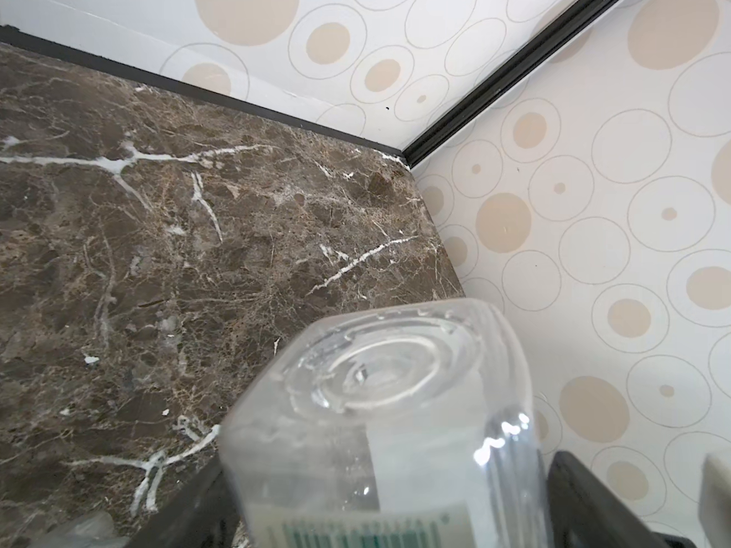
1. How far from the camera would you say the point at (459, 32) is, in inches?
20.5
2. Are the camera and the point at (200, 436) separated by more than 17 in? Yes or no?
No
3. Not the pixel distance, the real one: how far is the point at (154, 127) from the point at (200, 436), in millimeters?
261
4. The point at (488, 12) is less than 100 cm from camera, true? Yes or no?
Yes
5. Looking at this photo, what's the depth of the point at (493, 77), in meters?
0.635
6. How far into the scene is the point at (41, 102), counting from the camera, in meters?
0.298
